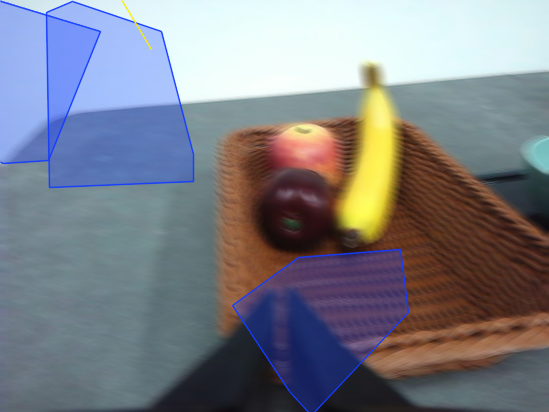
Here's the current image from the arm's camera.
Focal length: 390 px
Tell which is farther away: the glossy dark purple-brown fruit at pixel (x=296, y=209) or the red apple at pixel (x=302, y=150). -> red apple
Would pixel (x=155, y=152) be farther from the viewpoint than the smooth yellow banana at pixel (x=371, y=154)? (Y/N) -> Y
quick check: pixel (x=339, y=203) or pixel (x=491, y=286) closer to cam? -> pixel (x=491, y=286)
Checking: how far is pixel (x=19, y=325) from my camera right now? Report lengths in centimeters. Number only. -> 27.5
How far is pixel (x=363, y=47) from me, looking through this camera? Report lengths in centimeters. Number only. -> 69.0
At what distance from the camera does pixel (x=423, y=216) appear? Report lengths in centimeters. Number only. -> 33.0
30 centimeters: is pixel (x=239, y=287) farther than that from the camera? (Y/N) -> N
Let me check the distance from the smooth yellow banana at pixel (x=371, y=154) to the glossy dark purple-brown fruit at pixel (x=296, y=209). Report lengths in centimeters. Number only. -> 10.4
